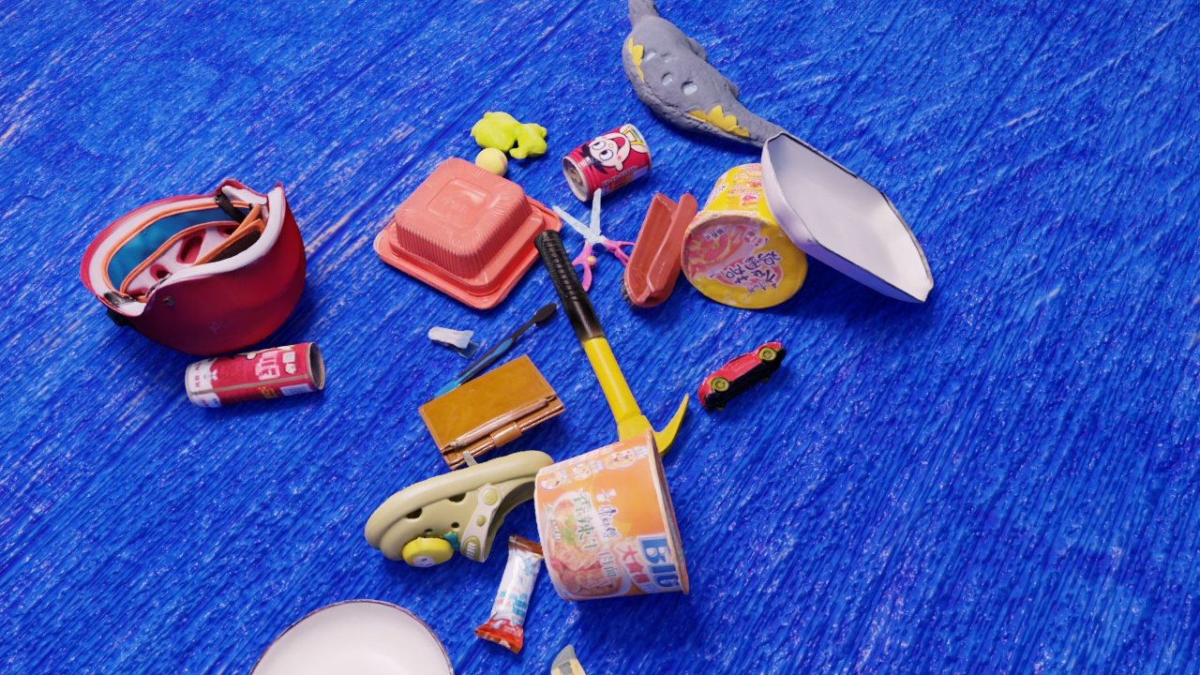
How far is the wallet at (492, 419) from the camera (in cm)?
88.3
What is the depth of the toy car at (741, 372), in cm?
89.9
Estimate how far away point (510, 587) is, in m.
0.790
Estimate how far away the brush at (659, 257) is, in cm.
96.8
